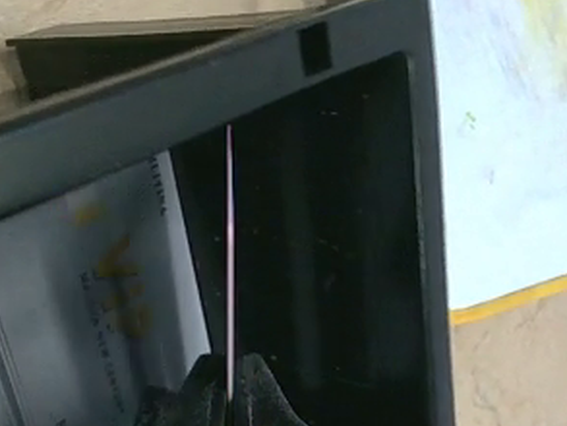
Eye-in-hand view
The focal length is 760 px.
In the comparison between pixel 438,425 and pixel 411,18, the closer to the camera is pixel 411,18.
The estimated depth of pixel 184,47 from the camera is 11.6 cm.
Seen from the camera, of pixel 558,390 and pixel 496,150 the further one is pixel 558,390.
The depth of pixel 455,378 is 34.3 cm.
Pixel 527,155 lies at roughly 24.9 cm from the camera.
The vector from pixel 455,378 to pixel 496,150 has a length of 13.6 cm.
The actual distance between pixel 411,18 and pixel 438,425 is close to 8.5 cm.
